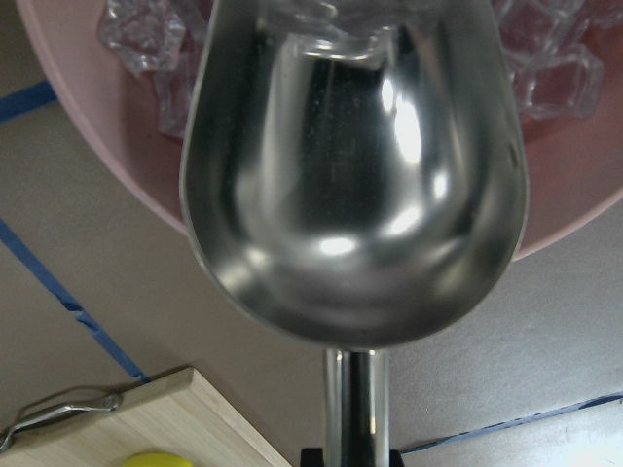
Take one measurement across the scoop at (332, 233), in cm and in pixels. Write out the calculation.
Physical size ≈ 9.1 cm
Endpoints: (190, 233), (520, 233)
Size in pixels = 520 − 190 = 330 px
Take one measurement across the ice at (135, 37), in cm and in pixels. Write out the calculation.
Physical size ≈ 2.6 cm
Endpoints: (99, 37), (183, 37)
Size in pixels = 183 − 99 = 84 px
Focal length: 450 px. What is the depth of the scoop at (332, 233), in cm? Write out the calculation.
Distance = focal length × physical size ÷ size in pixels = 450 × 9.1 ÷ 330 = 12.4 cm
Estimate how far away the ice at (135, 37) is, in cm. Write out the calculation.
Distance = focal length × physical size ÷ size in pixels = 450 × 2.6 ÷ 84 = 13.9 cm
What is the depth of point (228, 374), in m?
0.34
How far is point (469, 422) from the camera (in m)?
0.41
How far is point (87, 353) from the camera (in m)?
0.32
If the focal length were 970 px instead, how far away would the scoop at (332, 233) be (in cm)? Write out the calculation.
Distance = focal length × physical size ÷ size in pixels = 970 × 9.1 ÷ 330 = 26.7 cm
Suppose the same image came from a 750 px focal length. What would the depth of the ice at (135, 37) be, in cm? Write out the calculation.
Distance = focal length × physical size ÷ size in pixels = 750 × 2.6 ÷ 84 = 23.2 cm
